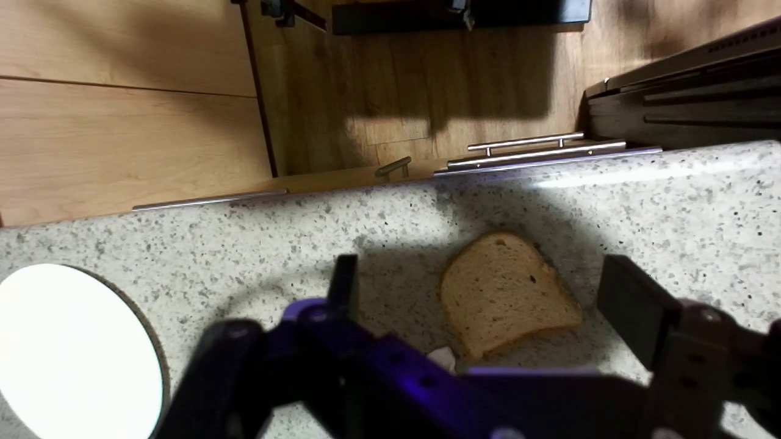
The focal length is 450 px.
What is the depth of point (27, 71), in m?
0.62
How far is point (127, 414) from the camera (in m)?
0.47
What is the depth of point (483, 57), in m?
1.11
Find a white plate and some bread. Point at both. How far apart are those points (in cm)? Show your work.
White plate: at (80, 364), depth ≈ 47.6 cm
Bread: at (505, 299), depth ≈ 34.9 cm
Gap across the image ≈ 43.0 cm
Depth gap = 47.6 - 34.9 = 12.7 cm
Straight-line distance = sqrt(gap across the image^2 + depth gap^2) = sqrt(43.0^2 + 12.7^2) = 44.8 cm
